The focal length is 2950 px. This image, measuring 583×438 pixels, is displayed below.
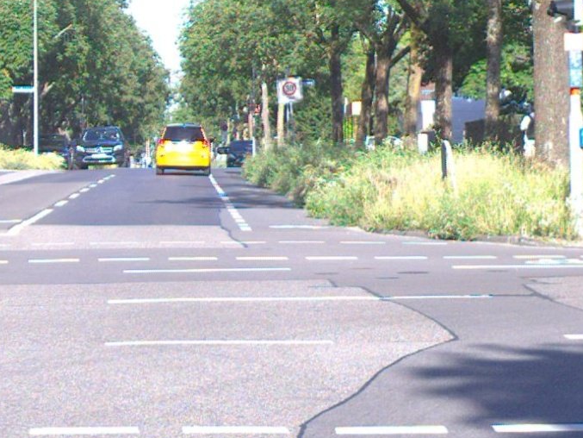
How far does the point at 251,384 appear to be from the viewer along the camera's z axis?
15707mm

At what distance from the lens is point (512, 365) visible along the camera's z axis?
16.7 metres

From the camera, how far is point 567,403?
1464 centimetres

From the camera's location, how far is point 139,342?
62.2 ft

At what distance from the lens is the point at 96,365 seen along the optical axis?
664 inches

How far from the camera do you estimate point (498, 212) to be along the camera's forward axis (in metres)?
33.7

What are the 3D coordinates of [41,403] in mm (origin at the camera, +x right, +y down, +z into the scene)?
(-1247, 916, 14765)

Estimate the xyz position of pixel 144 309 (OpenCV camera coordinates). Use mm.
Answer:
(-1076, 656, 21570)

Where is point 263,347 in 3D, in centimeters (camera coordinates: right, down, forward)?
(-17, 80, 1841)

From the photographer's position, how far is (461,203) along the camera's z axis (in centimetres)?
3533

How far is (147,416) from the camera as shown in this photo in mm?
13947

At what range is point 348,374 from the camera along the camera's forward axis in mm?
16188
